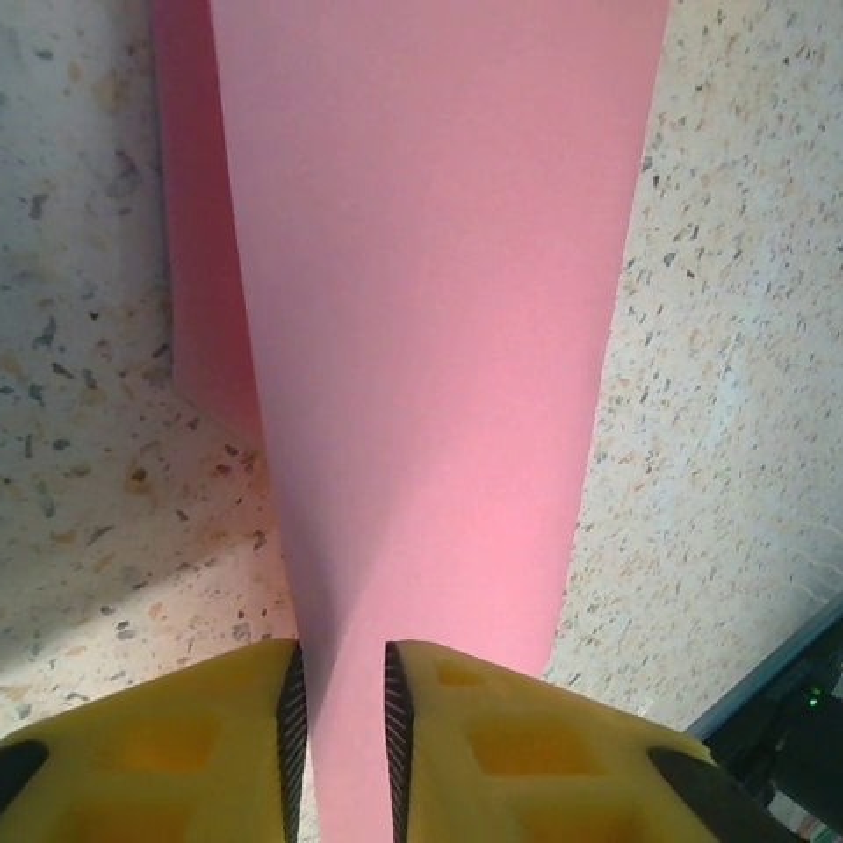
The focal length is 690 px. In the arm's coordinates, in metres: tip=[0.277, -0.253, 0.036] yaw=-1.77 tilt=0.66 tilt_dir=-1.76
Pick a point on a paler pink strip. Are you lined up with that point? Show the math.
Paler pink strip: at (432, 153)
Going straight down, the gripper lands at: (248, 573)
Offset right in the image ~ 0.035 m
Offset up in the image ~ 0.062 m
Image right, in the arm's axes = (cos(yaw), sin(yaw)) = (cos(-1.77), sin(-1.77)) = (-0.198, -0.980)
Image up, in the arm's axes = (-sin(yaw), cos(yaw)) = (0.980, -0.198)
Move = offset right * image right + offset up * image up = 0.035 * (-0.198, -0.980) + 0.062 * (0.980, -0.198) = (0.054, -0.047) m
Goal = tip + move = (0.277, -0.253) + (0.054, -0.047) = (0.331, -0.300) m
Length of the move = sqrt(0.054**2 + (-0.047)**2) = 0.072 m
Lined up (within 0.02 m)? 0.072 >= 0.02, so no
